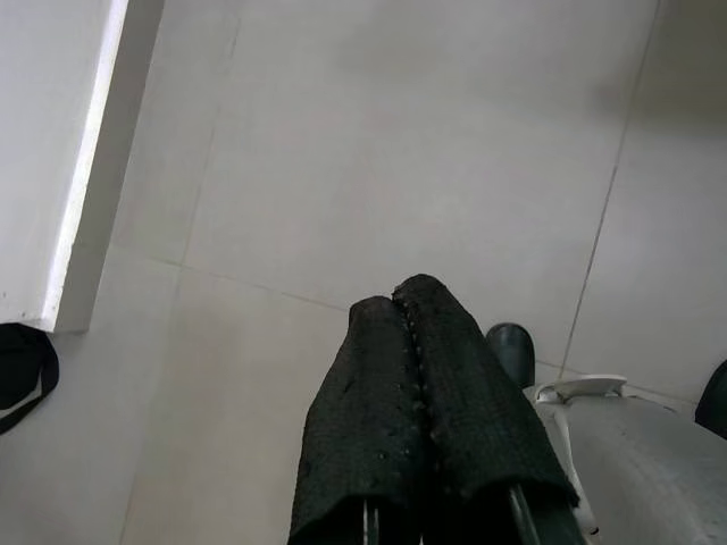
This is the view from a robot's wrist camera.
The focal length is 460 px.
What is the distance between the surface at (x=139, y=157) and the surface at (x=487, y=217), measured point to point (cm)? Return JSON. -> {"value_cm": 55.5}
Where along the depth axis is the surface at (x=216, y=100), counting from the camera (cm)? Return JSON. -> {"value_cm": 72.0}
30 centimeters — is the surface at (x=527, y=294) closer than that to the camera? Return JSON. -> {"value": false}
